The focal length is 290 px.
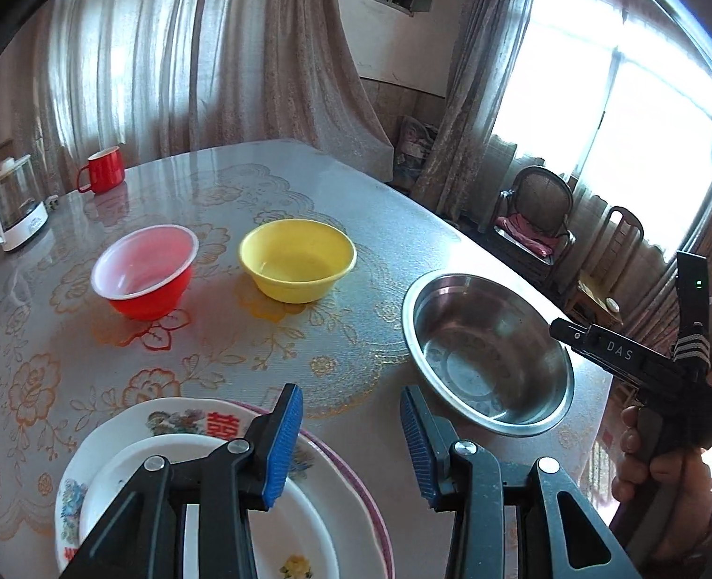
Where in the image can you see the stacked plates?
(333, 462)

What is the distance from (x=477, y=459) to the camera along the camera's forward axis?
64 millimetres

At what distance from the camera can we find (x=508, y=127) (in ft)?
5.833

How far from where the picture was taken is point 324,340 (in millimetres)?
256

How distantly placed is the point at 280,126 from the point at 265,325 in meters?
1.609

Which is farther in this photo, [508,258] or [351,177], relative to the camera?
[508,258]

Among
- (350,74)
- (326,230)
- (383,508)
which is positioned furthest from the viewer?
(350,74)

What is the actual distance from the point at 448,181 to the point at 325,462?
2436 millimetres

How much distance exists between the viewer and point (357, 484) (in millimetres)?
138

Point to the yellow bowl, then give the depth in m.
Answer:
(297,259), 0.327 m

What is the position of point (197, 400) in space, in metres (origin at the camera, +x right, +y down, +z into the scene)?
(-0.096, 0.066, 0.147)

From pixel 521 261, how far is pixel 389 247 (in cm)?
153.4

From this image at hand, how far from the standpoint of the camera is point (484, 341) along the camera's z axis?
28.4 centimetres

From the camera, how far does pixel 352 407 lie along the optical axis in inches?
8.30

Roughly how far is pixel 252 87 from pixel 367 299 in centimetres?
166.6

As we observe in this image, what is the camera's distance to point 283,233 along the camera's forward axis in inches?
12.46

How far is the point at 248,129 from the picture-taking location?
1450 mm

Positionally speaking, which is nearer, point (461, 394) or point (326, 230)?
point (461, 394)

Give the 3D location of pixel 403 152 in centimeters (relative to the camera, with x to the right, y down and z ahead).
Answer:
(43.5, -125.0, 240.8)
